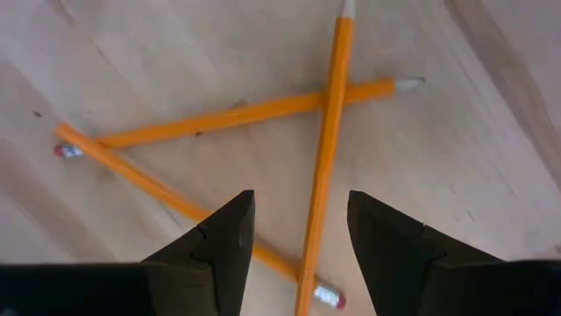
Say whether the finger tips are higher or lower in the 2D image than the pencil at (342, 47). Lower
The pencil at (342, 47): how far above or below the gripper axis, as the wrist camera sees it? Up: 0.06 m
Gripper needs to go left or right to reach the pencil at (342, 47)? Right
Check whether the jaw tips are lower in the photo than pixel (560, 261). No
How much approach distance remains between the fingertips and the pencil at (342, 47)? 0.02 m
